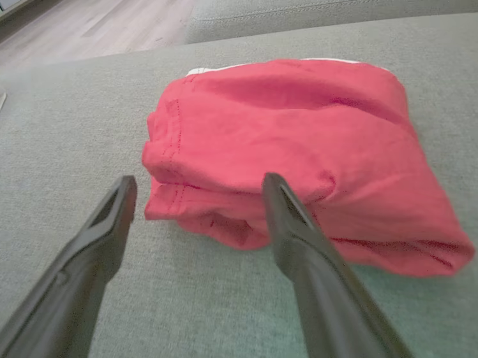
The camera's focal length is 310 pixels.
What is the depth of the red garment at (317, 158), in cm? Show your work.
True span ≈ 16.0 cm
Edges: (149, 131), (434, 177)
Span in pixels = √((434 − 149)² + (177 − 131)²) = 289 px
Depth = focal length × true span / span in pixels = 310 × 16.0 / 289 = 17.2 cm
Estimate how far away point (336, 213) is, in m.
0.132
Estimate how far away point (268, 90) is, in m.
0.193
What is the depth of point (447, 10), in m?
0.465
